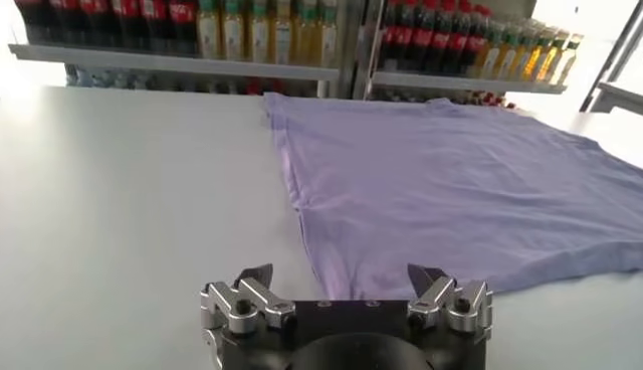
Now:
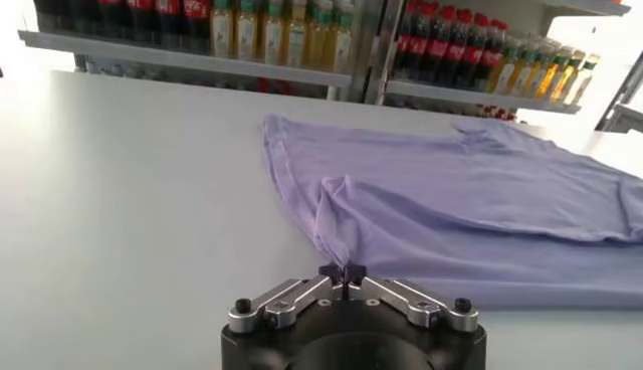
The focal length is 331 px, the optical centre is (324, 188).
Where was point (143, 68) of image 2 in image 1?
[133, 73]
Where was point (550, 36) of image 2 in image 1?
[534, 17]
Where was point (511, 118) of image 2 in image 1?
[500, 101]
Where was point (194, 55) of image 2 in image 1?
[183, 58]
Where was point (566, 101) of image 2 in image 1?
[551, 81]
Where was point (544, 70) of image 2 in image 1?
[528, 53]
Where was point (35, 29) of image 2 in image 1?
[25, 42]
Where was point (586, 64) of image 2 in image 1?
[569, 44]
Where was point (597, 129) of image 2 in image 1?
[582, 109]
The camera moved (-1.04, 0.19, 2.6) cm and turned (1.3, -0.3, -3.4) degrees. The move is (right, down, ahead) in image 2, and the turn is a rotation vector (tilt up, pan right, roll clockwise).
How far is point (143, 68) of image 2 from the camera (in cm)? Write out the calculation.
Match in image 1: (133, 73)
Lens distortion: small
With the camera's turn undone = (133, 73) rotated by (-1.3, 0.3, 3.4) degrees = (144, 71)
Shift in y = 71 - 68 = 3 px, too small to triangulate
Depth by eye: about 108.8 cm
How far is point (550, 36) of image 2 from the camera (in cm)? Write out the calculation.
Match in image 1: (534, 17)
Lens distortion: small
With the camera's turn undone = (534, 17) rotated by (-1.3, 0.3, 3.4) degrees = (544, 38)
Shift in x = 544 - 550 = -6 px, too small to triangulate
Depth by eye: about 149.8 cm
